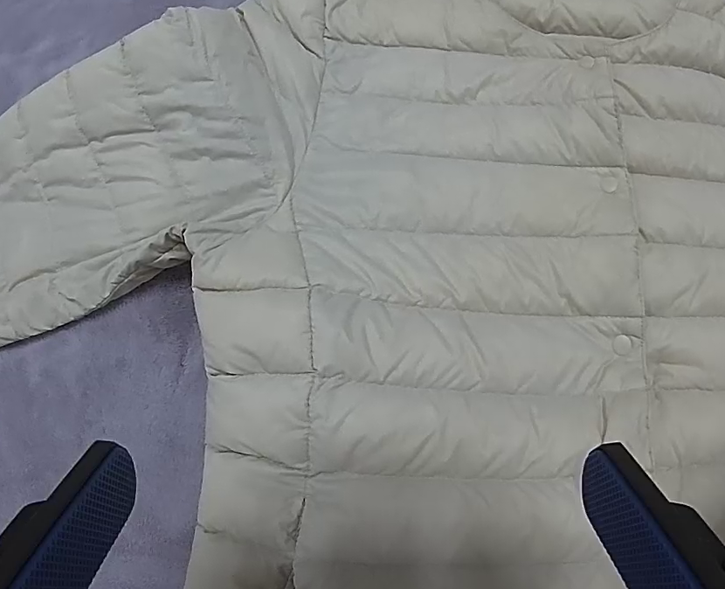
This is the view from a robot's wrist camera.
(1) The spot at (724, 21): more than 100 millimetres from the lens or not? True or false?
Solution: True
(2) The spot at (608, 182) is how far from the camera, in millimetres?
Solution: 270 millimetres
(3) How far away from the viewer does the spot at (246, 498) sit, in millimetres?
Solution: 221 millimetres
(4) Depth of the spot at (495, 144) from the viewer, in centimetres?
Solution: 28.0 centimetres
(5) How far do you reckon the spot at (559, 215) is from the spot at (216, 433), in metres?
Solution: 0.201 metres
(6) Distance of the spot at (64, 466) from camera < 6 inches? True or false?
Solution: False
